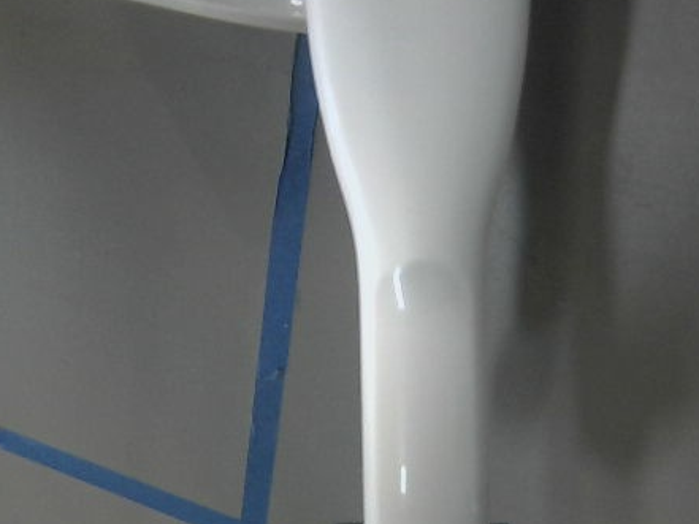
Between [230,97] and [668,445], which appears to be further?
[230,97]

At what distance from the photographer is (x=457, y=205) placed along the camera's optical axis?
0.125m

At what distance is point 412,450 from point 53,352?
185 millimetres

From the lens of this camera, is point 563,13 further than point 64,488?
No

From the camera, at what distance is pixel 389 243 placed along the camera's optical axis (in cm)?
12.7

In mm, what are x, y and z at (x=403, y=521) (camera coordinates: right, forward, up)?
(9, 124, -45)

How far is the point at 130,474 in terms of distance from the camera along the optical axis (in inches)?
10.50

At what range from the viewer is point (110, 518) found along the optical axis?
10.87 inches

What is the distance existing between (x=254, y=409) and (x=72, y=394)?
0.076 m

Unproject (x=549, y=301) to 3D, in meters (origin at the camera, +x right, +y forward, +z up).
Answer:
(0.054, 0.196, -0.011)

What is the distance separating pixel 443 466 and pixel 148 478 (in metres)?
0.171

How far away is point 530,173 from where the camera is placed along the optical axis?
0.190m

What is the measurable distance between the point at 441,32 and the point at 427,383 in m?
0.059

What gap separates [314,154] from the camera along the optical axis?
21.1 centimetres

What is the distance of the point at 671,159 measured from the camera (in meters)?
0.177

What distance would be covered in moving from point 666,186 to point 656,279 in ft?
0.078

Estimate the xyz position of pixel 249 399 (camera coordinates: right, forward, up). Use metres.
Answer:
(-0.033, 0.239, -0.045)

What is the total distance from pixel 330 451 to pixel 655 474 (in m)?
0.097

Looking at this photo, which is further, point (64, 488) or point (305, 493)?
point (64, 488)

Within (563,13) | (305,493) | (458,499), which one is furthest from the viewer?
(305,493)

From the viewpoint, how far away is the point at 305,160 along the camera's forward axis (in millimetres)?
213

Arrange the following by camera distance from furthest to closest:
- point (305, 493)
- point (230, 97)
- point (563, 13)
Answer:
point (305, 493) → point (230, 97) → point (563, 13)

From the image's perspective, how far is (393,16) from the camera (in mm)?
123
